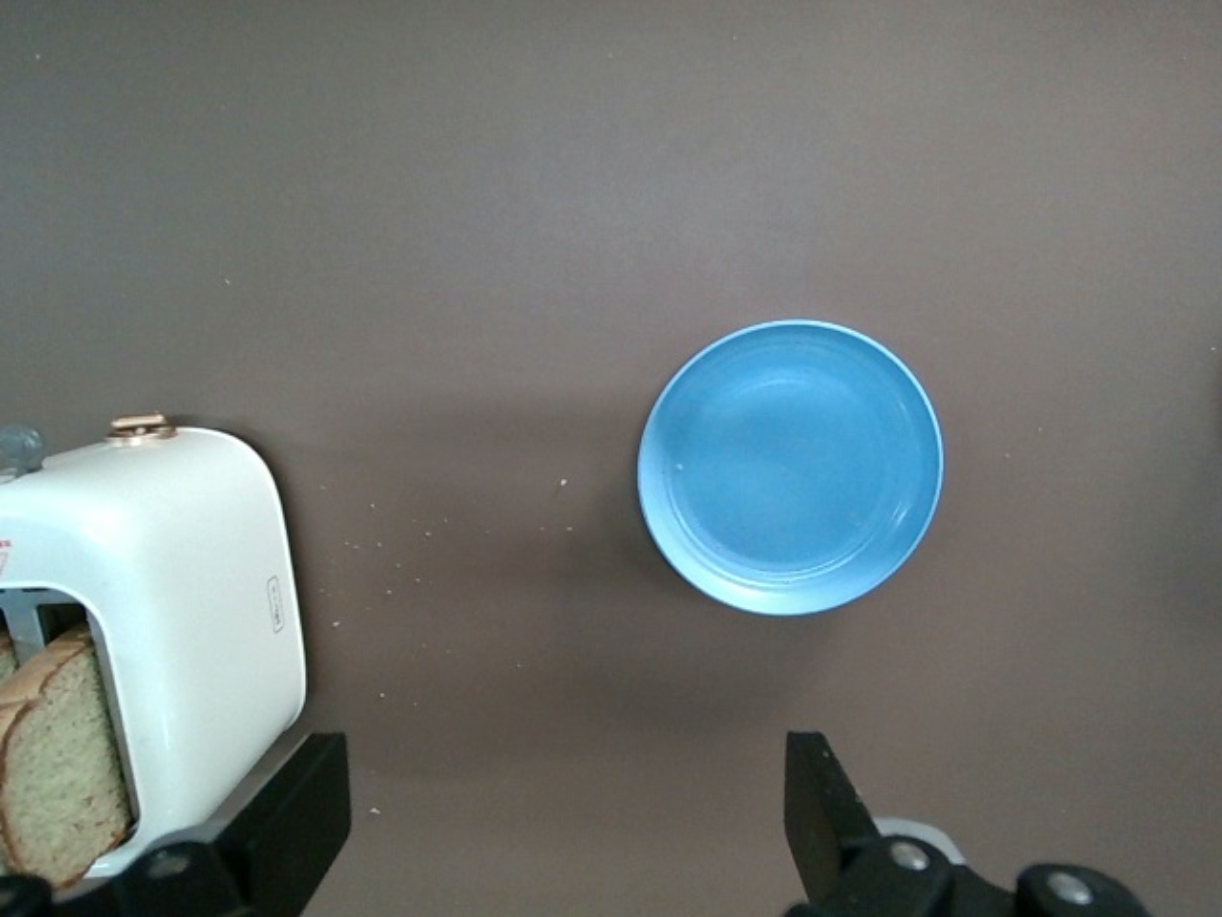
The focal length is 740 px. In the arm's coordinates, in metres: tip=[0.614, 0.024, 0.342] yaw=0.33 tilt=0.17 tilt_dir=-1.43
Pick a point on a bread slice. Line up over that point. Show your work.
Bread slice: pixel (65, 810)
Where the gripper would land: (618, 429)
Offset right in the picture ~ -0.273 m
Offset up in the picture ~ -0.152 m
Picture right, in the arm's axes = (cos(yaw), sin(yaw)) = (cos(0.33), sin(0.33)) = (0.946, 0.324)
Picture up, in the arm's axes = (-sin(yaw), cos(yaw)) = (-0.324, 0.946)
Move = offset right * picture right + offset up * picture up = -0.273 * (0.946, 0.324) + (-0.152) * (-0.324, 0.946) = (-0.209, -0.232) m
New position = tip + move = (0.614, 0.024) + (-0.209, -0.232) = (0.405, -0.208) m
Length of the move = sqrt((-0.209)**2 + (-0.232)**2) = 0.312 m
Lined up to begin with (within 0.02 m)? 0.312 >= 0.02, so no
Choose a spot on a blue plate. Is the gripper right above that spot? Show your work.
Blue plate: pixel (791, 463)
Where the gripper would land: (618, 429)
Offset right in the picture ~ 0.117 m
Offset up in the picture ~ -0.023 m
Picture right, in the arm's axes = (cos(yaw), sin(yaw)) = (cos(0.33), sin(0.33)) = (0.946, 0.324)
Picture up, in the arm's axes = (-sin(yaw), cos(yaw)) = (-0.324, 0.946)
Move = offset right * picture right + offset up * picture up = 0.117 * (0.946, 0.324) + (-0.023) * (-0.324, 0.946) = (0.118, 0.016) m
New position = tip + move = (0.614, 0.024) + (0.118, 0.016) = (0.732, 0.040) m
Length of the move = sqrt(0.118**2 + 0.016**2) = 0.119 m
Lined up (within 0.02 m)? 0.119 >= 0.02, so no
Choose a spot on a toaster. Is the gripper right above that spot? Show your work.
Toaster: pixel (146, 533)
Where the gripper would land: (618, 429)
Offset right in the picture ~ -0.238 m
Offset up in the picture ~ -0.021 m
Picture right, in the arm's axes = (cos(yaw), sin(yaw)) = (cos(0.33), sin(0.33)) = (0.946, 0.324)
Picture up, in the arm's axes = (-sin(yaw), cos(yaw)) = (-0.324, 0.946)
Move = offset right * picture right + offset up * picture up = -0.238 * (0.946, 0.324) + (-0.021) * (-0.324, 0.946) = (-0.218, -0.097) m
New position = tip + move = (0.614, 0.024) + (-0.218, -0.097) = (0.396, -0.073) m
Length of the move = sqrt((-0.218)**2 + (-0.097)**2) = 0.239 m
Lined up (within 0.02 m)? 0.239 >= 0.02, so no
